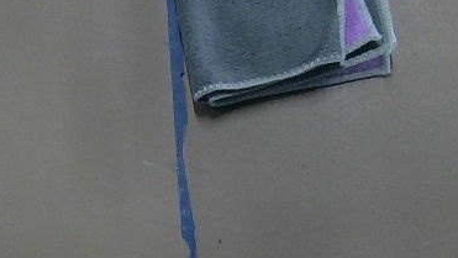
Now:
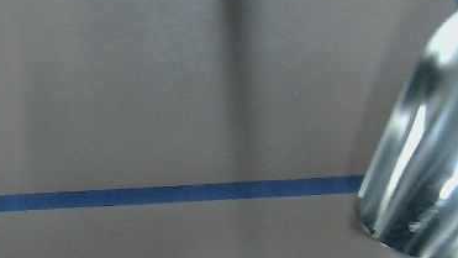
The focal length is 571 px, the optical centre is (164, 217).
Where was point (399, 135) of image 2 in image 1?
out of view
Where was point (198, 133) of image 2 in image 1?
out of view
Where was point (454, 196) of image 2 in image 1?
out of view
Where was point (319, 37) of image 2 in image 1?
out of view
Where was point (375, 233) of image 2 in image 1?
out of view
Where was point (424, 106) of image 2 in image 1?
out of view
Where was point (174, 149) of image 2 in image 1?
out of view
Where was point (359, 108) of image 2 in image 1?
out of view
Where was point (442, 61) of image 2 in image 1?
out of view
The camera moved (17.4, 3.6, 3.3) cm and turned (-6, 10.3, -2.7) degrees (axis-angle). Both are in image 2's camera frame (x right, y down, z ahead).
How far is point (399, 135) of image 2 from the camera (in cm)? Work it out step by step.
Same point in image 1: out of view, so can't triangulate
Depth ~ 30.4 cm
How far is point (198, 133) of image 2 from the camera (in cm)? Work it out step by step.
Same point in image 1: out of view, so can't triangulate
Depth ~ 33.7 cm
